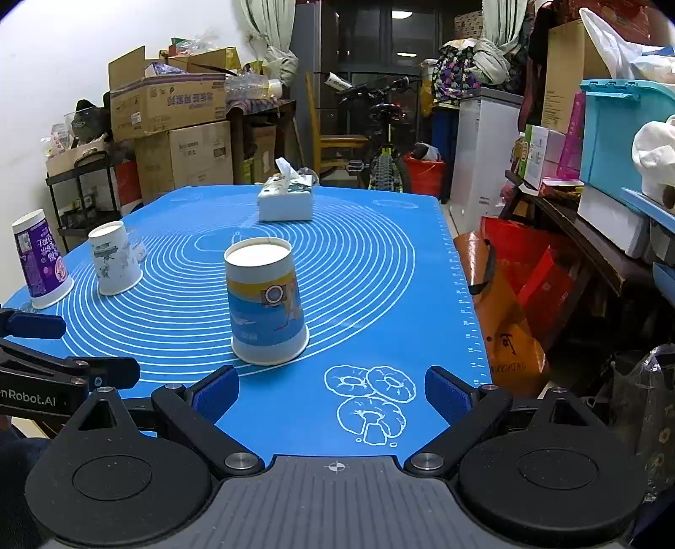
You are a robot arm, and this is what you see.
What's the depth of the point at <384, 130> in this frame?
a. 111.3 centimetres
b. 232.6 centimetres
Answer: a
Distance from camera: which is greater, the point at <281, 104> or the point at <505, 236>?
a. the point at <505, 236>
b. the point at <281, 104>
Answer: b
Is distance camera to the point at <253, 264> smaller than 40 centimetres?
a. Yes
b. No
Answer: a
How far back from the lens is the point at <468, 195>?
a. 295.8 centimetres
b. 146.1 centimetres
Answer: b
Depth estimate for the point at <594, 206>, please.
a. 38.5 centimetres
b. 54.4 centimetres
c. 109.1 centimetres
d. 77.1 centimetres
Answer: b
What distance separates the point at <120, 125> from the camera?
a. 86.7 centimetres
b. 148.1 centimetres
Answer: a
